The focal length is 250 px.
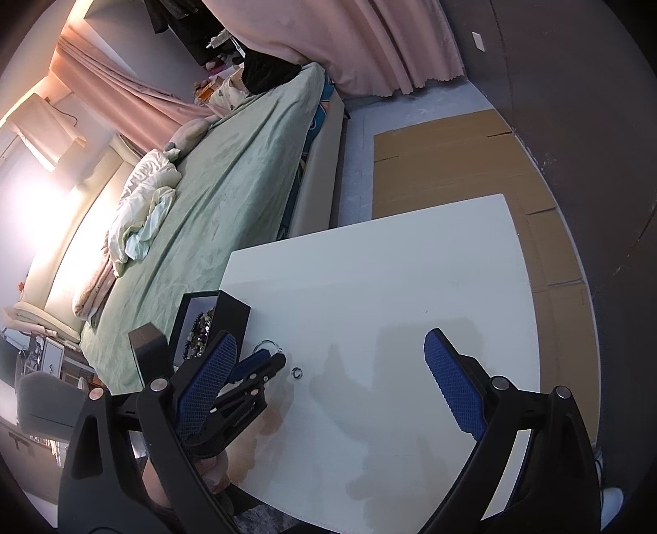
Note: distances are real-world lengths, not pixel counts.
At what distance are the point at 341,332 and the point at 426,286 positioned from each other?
0.102 m

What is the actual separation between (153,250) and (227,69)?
1836mm

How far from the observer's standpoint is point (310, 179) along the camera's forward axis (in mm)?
812

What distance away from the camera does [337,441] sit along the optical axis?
20.2 cm

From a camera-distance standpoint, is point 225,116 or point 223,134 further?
point 225,116

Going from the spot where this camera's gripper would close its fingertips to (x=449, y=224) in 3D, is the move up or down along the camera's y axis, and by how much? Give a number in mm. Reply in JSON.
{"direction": "up", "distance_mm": 81}

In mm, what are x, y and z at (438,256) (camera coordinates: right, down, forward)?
(115, -7, 249)

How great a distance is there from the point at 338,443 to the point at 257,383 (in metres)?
0.100

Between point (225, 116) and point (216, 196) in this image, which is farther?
point (225, 116)

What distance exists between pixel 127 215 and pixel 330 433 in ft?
3.992

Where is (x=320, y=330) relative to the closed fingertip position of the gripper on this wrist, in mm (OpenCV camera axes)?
(-12, 39, 152)

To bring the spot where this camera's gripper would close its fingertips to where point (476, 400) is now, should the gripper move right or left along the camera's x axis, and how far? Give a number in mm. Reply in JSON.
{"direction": "right", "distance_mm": 47}

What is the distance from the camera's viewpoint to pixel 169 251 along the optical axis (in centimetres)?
66.9

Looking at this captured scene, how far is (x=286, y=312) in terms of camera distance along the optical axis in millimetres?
319

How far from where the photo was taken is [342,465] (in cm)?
18.6

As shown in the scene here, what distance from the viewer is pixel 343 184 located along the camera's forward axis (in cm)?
113.4

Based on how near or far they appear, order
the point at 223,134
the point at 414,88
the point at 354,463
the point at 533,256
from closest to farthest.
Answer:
1. the point at 354,463
2. the point at 533,256
3. the point at 223,134
4. the point at 414,88

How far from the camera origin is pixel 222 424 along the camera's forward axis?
0.156m

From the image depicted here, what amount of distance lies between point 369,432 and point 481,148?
1.066 meters

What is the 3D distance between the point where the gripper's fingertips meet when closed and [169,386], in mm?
84

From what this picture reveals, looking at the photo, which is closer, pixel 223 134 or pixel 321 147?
pixel 321 147

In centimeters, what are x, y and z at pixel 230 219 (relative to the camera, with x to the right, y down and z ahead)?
(-22.6, -10.0, 54.2)

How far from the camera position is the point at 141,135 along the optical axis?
1617 mm

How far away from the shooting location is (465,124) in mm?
934

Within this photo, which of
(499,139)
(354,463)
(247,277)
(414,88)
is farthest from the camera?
(414,88)

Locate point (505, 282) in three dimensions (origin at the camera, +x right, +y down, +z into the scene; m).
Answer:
(0.165, 0.018, 0.196)

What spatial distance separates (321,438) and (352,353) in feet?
0.320
